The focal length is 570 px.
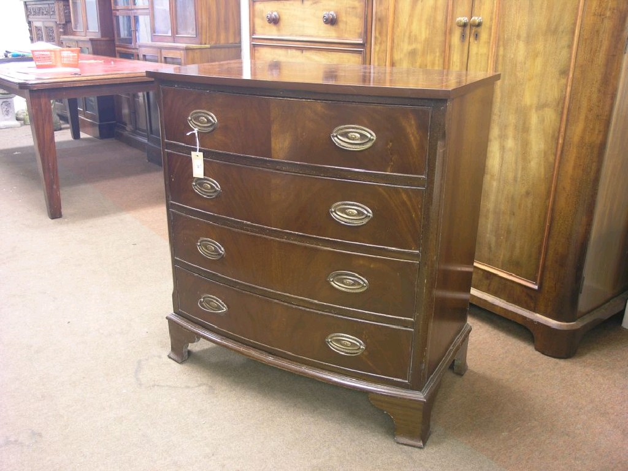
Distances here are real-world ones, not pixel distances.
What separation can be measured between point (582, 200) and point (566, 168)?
0.11 m

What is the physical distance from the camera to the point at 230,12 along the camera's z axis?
3617 mm

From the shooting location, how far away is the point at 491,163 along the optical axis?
1933 millimetres

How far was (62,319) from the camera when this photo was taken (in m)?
2.11

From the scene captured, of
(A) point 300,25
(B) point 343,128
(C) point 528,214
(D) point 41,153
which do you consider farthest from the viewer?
(D) point 41,153

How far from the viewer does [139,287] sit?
237cm

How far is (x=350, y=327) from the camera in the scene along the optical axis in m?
1.47

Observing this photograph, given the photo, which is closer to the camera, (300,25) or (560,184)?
(560,184)

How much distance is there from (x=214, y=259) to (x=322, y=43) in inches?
45.5

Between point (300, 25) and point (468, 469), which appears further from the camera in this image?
point (300, 25)

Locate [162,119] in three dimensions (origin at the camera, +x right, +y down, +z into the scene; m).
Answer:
(-0.43, -0.33, 1.61)

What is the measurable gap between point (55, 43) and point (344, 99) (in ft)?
17.3

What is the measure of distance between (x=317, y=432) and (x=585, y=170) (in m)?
1.10

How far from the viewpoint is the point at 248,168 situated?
1.46 meters

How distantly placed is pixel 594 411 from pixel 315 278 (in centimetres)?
90

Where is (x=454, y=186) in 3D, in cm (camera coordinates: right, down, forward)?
(34, -12, 137)

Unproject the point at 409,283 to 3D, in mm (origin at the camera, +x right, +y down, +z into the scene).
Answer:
(228, 114, 1358)

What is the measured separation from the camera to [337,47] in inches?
90.3

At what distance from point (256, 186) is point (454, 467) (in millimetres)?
866

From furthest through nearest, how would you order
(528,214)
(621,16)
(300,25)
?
(300,25) > (528,214) > (621,16)

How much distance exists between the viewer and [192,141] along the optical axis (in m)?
1.56

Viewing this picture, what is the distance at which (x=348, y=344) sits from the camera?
148 cm

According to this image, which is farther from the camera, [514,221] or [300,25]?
[300,25]
